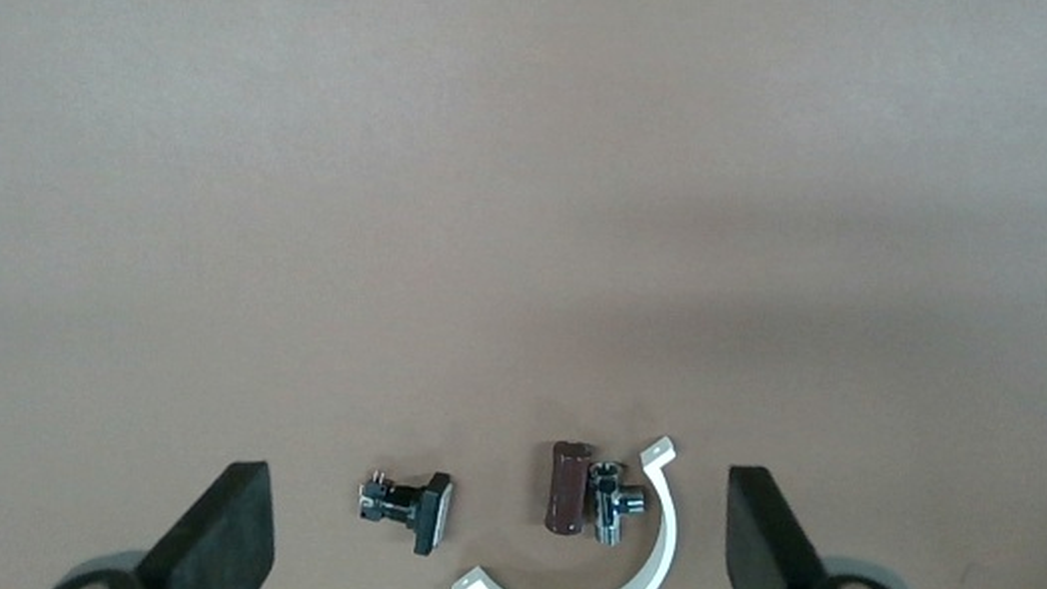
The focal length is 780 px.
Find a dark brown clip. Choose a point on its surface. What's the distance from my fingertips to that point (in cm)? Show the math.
Where the fingertips would meet: at (499, 508), depth: about 16.4 cm
Dark brown clip: at (566, 488), depth: about 56.2 cm
Ahead = object depth - fingertip depth = 56.2 - 16.4 = 39.8 cm
Right of the fingertips: about 2.4 cm
Down from the fingertips: about 13.5 cm
Total distance = sqrt(ahead^2 + right^2 + down^2) = sqrt(39.8^2 + 2.4^2 + 13.5^2) = 42.1 cm
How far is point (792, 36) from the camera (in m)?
0.557
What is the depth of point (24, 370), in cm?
55.4
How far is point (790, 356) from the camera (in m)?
0.583
